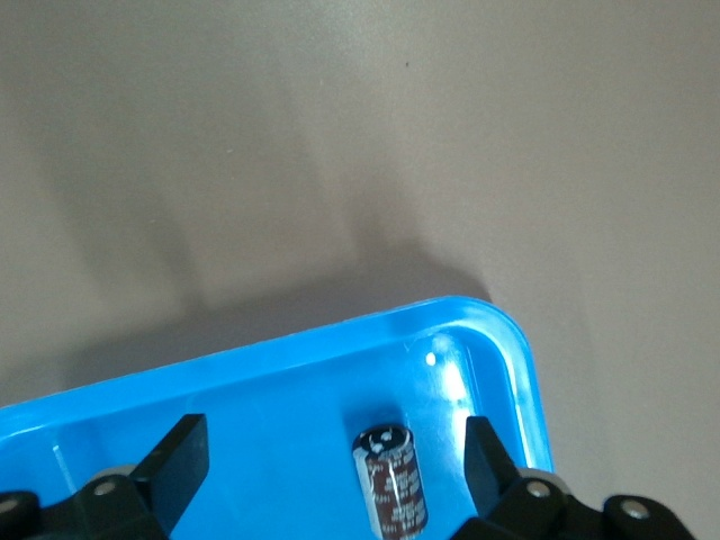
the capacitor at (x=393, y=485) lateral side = right
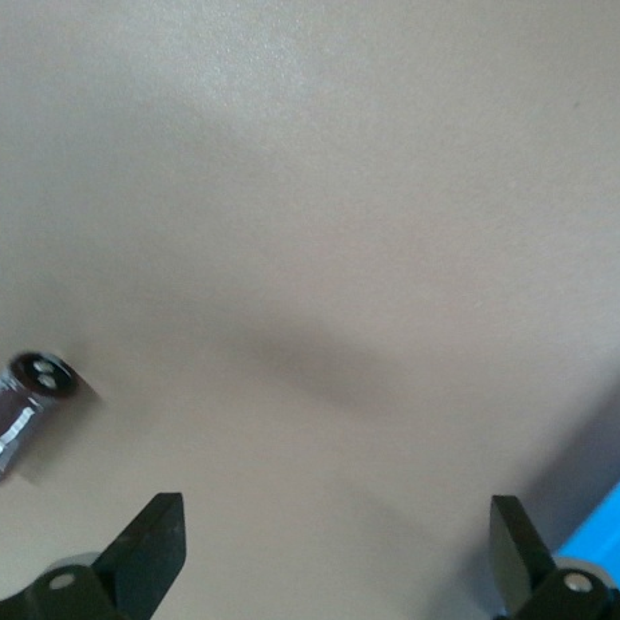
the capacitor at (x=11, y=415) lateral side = left
